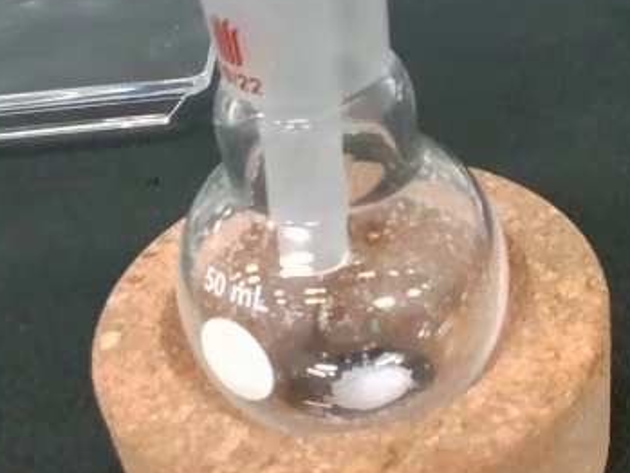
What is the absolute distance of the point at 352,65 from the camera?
0.452ft

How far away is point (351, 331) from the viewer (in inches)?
5.70

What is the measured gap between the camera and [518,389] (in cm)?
14.8

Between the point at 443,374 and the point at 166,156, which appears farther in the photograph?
the point at 166,156

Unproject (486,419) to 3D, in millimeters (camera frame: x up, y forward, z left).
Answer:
(-24, 144, -23)

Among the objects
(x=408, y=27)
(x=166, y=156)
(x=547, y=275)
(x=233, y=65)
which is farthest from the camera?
(x=408, y=27)

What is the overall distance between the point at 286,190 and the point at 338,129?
0.43 inches

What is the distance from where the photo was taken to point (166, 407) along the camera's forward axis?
15.4 centimetres

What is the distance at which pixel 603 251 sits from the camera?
0.215 meters

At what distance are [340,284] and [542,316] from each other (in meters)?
0.032

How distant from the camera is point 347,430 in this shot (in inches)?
5.72

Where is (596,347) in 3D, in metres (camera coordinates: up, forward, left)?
(-0.016, 0.153, -0.039)

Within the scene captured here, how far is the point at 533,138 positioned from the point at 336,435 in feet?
0.415

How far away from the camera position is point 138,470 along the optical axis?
0.154 meters

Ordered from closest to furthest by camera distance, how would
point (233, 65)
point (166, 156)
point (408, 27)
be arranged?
point (233, 65), point (166, 156), point (408, 27)

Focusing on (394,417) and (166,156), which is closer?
(394,417)

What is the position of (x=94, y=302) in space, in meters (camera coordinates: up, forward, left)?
(-0.013, 0.225, 0.044)

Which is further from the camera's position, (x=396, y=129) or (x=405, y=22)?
(x=405, y=22)

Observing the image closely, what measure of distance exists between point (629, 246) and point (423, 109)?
0.072 metres

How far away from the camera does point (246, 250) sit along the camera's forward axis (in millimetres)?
150

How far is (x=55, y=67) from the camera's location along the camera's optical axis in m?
0.299

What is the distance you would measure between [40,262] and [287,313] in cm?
10.8

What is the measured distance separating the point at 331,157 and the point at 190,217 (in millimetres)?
30
